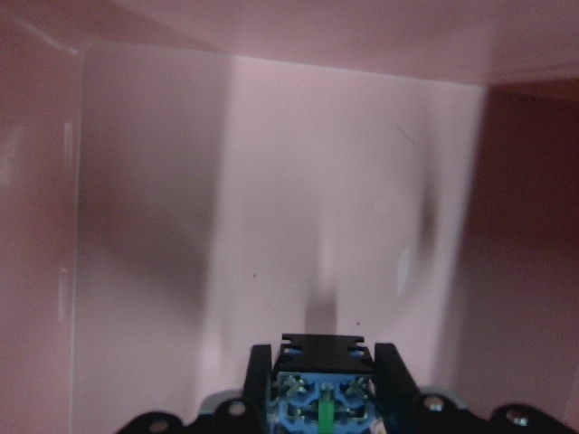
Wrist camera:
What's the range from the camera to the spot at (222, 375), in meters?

0.199

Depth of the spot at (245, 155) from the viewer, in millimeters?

183

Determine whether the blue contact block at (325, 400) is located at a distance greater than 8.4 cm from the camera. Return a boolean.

true

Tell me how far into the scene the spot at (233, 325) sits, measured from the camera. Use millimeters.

195

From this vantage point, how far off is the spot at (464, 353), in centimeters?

19.7

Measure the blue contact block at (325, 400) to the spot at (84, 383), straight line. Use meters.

0.127

